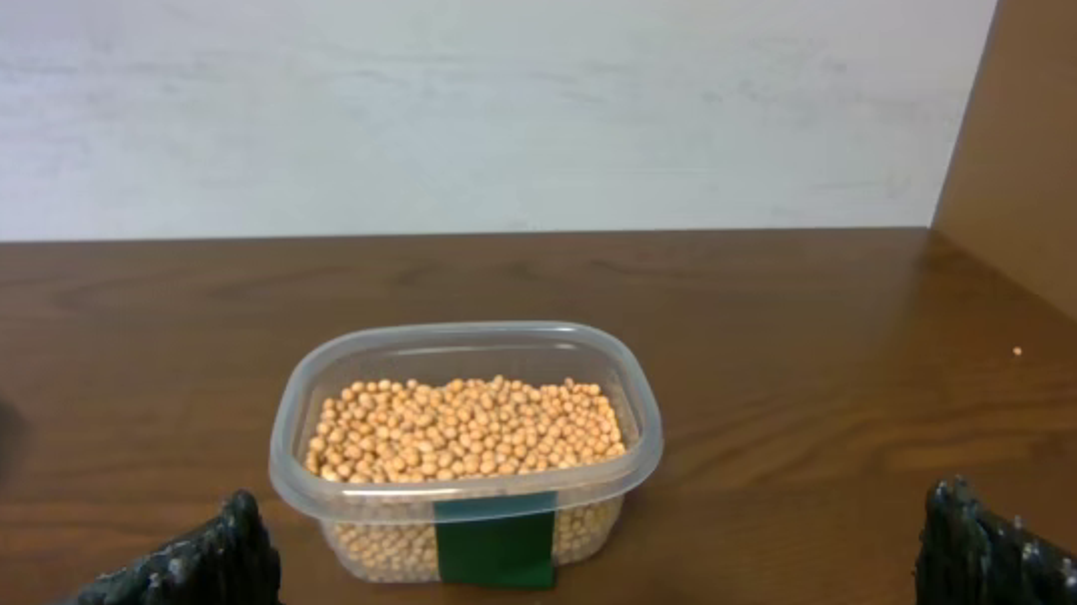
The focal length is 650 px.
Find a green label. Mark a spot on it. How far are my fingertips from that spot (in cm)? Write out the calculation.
Where the fingertips would meet: pixel (583, 570), depth ≈ 9.5 cm
Green label: pixel (495, 551), depth ≈ 26.2 cm
Forward = object depth − fingertip depth = 26.2 − 9.5 = 16.7 cm
Right of the fingertips ≈ -3.6 cm
Down from the fingertips ≈ 5.4 cm
Distance = √(forward² + right² + down²) = √(16.7² + (-3.6)² + 5.4²) = 17.9 cm
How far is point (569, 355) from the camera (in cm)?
32.6
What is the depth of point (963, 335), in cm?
49.2
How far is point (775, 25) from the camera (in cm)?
56.3
